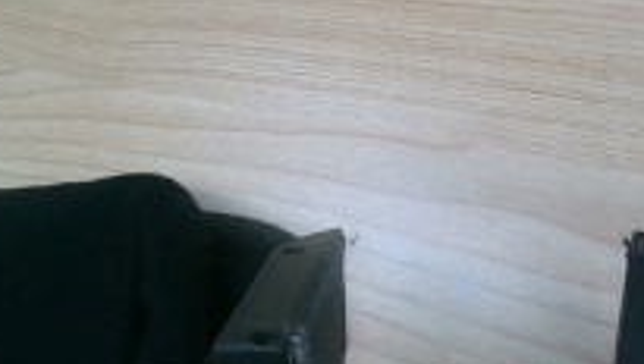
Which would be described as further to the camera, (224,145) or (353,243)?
(224,145)

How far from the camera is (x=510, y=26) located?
19.0 centimetres

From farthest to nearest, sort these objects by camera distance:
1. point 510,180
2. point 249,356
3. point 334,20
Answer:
point 334,20 → point 510,180 → point 249,356

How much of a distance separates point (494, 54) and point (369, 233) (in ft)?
0.20

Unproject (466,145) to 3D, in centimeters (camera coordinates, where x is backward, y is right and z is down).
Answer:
(-17.4, 3.7, -0.9)

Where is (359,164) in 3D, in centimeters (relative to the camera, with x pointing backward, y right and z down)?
(-18.2, 1.1, -0.4)

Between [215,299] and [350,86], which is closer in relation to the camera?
[215,299]

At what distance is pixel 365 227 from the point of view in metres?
0.17

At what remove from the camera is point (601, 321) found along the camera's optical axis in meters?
0.14

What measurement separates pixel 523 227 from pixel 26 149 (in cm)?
15.6

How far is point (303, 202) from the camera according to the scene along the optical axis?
182 millimetres

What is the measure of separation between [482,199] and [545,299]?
0.03m

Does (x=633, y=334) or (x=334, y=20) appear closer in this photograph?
(x=633, y=334)

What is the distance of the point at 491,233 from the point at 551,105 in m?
0.04

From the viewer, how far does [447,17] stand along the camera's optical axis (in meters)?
0.20

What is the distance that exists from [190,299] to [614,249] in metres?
0.10

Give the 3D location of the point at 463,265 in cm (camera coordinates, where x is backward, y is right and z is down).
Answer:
(-15.7, 3.3, 2.0)

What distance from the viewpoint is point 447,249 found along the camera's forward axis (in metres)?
0.16

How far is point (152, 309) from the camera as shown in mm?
174

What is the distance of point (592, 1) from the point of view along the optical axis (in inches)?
7.31

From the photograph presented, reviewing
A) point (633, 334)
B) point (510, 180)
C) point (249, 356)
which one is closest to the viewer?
point (249, 356)

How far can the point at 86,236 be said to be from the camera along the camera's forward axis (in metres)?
0.19

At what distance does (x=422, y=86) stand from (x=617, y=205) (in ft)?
0.21
